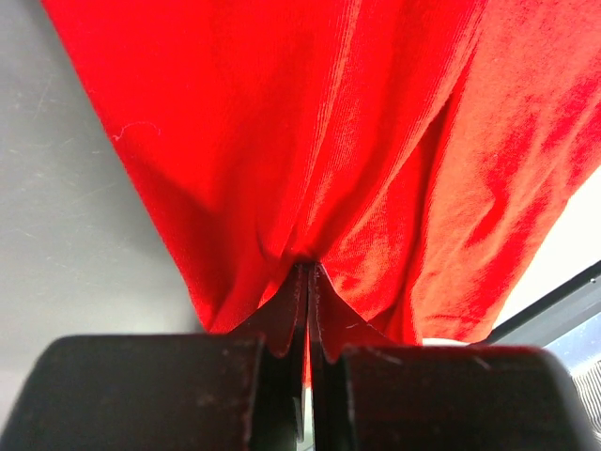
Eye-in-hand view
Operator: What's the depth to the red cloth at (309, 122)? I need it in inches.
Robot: Approx. 3.7 inches
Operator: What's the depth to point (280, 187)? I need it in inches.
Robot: Approx. 4.2 inches
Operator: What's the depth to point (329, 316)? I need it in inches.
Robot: Approx. 3.6 inches
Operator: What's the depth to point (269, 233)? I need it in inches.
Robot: Approx. 4.5 inches
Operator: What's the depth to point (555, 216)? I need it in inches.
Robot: Approx. 7.1 inches
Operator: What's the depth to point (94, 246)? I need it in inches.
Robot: Approx. 4.1 inches
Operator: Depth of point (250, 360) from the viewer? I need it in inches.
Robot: Approx. 1.4 inches
